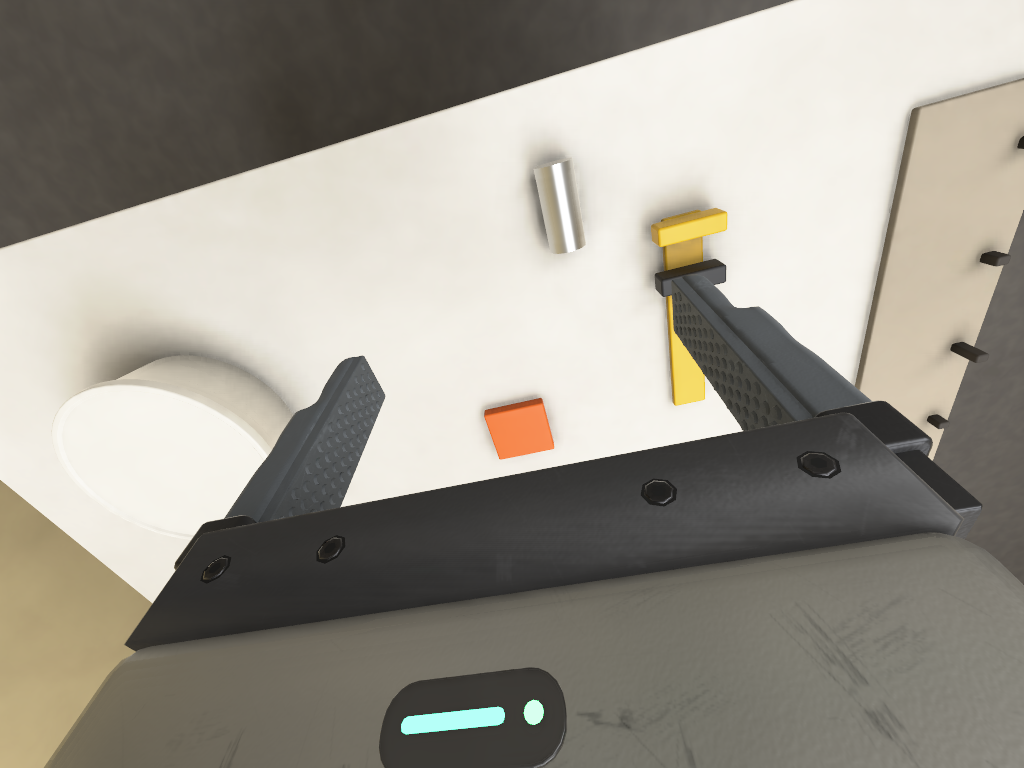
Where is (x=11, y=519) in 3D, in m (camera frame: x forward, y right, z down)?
(1.242, -1.492, 0.404)

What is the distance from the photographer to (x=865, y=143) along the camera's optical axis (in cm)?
30.2

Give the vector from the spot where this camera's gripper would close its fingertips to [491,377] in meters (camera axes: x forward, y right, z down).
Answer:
(0.250, -0.021, 0.009)

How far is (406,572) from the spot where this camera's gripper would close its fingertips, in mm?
104

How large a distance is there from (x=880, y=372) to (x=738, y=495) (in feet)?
1.529

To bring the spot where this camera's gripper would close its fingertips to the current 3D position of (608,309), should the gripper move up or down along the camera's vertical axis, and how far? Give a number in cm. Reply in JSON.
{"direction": "up", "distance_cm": 5.0}

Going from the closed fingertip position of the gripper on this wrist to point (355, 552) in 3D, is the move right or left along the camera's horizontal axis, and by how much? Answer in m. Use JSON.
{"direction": "left", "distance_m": 0.025}

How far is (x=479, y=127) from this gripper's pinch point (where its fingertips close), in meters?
0.220

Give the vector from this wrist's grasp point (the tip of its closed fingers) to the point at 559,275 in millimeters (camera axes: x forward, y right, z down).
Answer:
(198, 38, -76)

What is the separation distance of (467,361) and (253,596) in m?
0.335

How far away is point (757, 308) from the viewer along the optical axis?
0.363 ft

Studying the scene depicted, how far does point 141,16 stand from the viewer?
829 millimetres

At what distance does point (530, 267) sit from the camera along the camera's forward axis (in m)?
0.347

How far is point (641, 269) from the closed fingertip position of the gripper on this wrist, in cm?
23.8

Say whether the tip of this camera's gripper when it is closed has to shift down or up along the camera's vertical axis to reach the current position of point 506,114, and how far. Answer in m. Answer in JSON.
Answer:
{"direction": "up", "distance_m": 0.173}

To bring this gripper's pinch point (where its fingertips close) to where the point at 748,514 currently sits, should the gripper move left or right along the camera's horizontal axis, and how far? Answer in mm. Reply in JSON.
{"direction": "right", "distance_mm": 28}

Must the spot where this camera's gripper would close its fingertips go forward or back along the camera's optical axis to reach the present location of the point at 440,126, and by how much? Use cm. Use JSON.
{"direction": "forward", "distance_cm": 14.2}

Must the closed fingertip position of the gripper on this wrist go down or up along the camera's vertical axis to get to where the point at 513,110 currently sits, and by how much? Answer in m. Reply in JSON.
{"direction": "up", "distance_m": 0.175}

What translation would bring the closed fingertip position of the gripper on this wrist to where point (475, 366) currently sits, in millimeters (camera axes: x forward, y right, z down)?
(243, -36, -1)

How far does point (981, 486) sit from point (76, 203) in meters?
2.948
